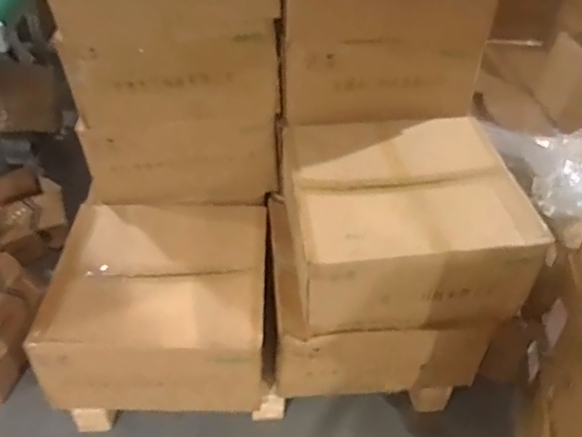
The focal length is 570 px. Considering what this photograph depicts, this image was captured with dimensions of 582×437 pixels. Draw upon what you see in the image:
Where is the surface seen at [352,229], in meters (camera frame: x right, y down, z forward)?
(0.140, 0.024, 1.300)

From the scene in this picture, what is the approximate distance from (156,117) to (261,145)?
11.87 inches

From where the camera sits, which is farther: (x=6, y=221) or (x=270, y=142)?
(x=6, y=221)

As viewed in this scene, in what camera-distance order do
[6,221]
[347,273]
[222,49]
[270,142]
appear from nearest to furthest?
[347,273]
[222,49]
[270,142]
[6,221]

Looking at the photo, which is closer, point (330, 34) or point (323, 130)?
point (330, 34)

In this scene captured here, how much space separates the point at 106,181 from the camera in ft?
5.51

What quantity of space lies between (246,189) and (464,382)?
83.6cm

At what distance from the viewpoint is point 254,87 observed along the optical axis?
152.2 cm

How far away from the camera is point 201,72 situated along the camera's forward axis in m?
1.48

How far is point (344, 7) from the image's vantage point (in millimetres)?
1422

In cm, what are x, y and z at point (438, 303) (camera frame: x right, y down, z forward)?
(35.5, 20.4, 136.5)

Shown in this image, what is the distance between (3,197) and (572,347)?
195.1cm

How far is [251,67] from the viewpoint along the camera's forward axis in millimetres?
1484

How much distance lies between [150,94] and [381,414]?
111.6cm

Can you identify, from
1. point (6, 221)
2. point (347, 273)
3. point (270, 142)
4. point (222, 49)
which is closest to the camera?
point (347, 273)

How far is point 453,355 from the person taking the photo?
1.49 metres

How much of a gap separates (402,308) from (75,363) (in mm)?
832

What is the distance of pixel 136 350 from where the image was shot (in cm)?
142.0

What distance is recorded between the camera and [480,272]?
1304 mm

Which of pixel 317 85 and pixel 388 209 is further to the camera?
pixel 317 85

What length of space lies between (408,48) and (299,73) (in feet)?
0.98

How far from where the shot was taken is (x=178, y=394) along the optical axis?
4.861 feet

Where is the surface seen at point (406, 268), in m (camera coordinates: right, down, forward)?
(0.261, 0.114, 1.287)
